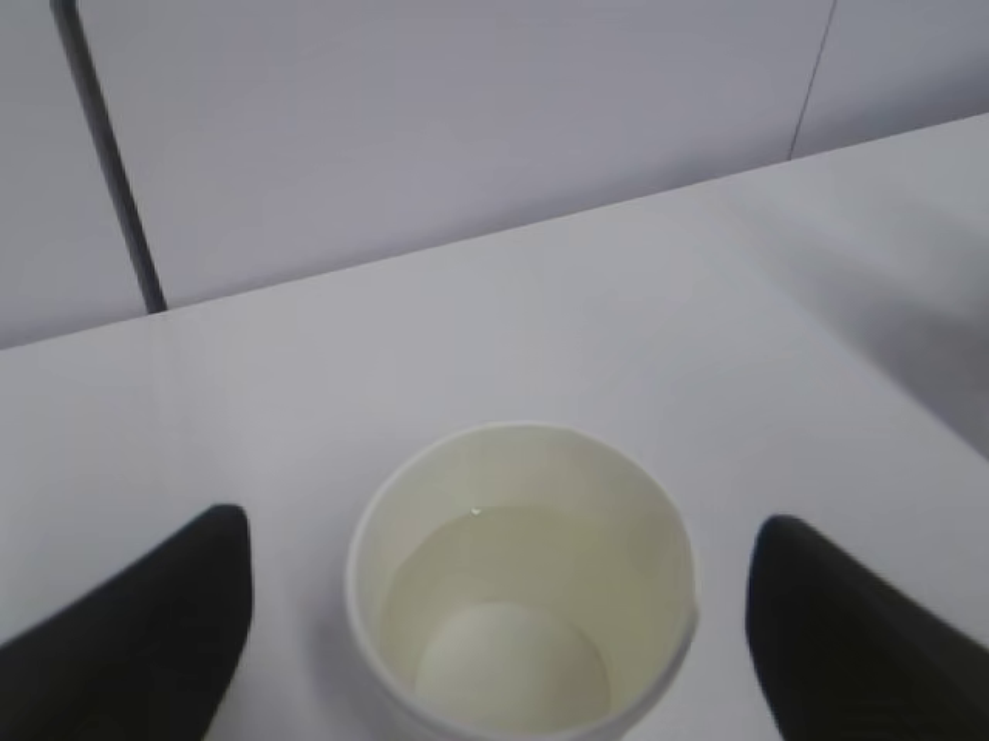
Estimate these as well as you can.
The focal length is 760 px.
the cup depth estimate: 229 mm
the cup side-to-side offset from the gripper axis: right: 6 mm
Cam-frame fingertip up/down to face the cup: down
